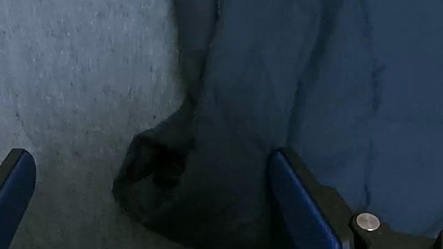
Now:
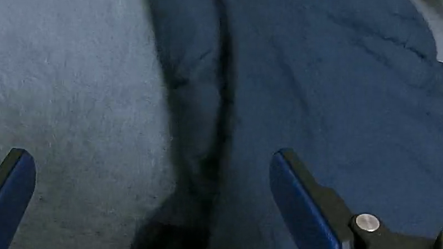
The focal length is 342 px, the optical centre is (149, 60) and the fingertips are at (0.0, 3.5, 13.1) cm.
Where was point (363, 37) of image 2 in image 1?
out of view
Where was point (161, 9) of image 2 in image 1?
out of view
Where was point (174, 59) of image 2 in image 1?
out of view
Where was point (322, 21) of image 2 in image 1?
out of view
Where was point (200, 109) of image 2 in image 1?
[196, 2]
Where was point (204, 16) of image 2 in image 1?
out of view
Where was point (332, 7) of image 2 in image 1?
out of view
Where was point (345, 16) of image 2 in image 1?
out of view
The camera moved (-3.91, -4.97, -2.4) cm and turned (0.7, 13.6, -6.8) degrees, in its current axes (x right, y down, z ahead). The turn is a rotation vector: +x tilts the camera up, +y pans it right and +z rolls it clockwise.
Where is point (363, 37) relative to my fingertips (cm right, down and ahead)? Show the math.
Same point in image 1: out of view, so can't triangulate
Depth by eye ~ 25.7 cm
Right of the camera ~ 18.8 cm
Down from the camera ~ -2.1 cm
From the fingertips = (right, down, depth) - fingertips = (18.8, -2.1, 25.7) - (0.0, 3.5, 13.1) = (18.8, -5.6, 12.6) cm
Between the fingers? no
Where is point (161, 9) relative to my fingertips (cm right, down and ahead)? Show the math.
Same point in image 1: out of view, so can't triangulate
Depth by eye ~ 22.3 cm
Right of the camera = (x - centre x) * depth / focal length = (161 - 149) * 22.3 / 342 = 0.8 cm
Down from the camera = (y - centre y) * depth / focal length = (9 - 60) * 22.3 / 342 = -3.3 cm
From the fingertips = (right, down, depth) - fingertips = (0.8, -3.3, 22.3) - (0.0, 3.5, 13.1) = (0.8, -6.8, 9.2) cm
Between the fingers? no
